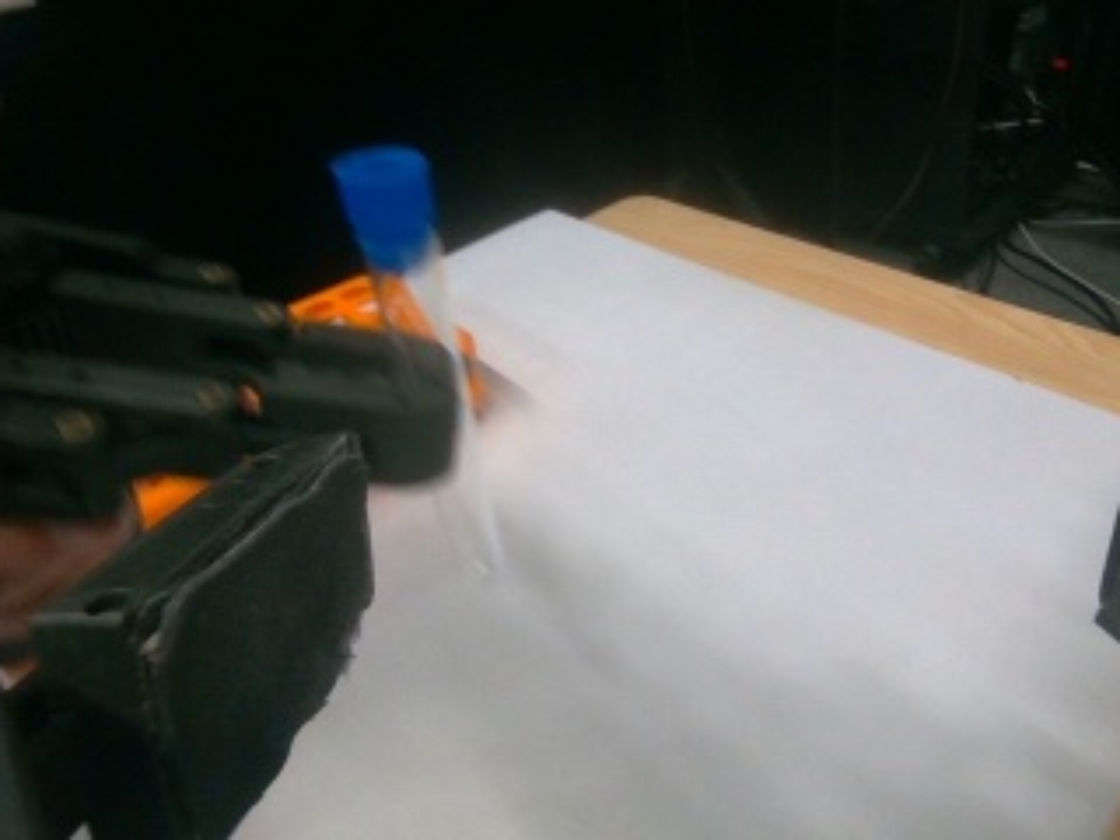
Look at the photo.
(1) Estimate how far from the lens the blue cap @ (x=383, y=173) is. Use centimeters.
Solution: 14.2 cm
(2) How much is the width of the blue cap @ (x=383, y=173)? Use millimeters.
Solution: 16 mm
